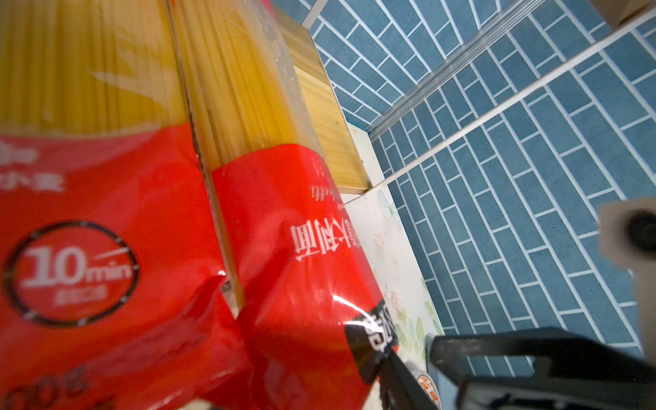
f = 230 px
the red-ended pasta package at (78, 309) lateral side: left
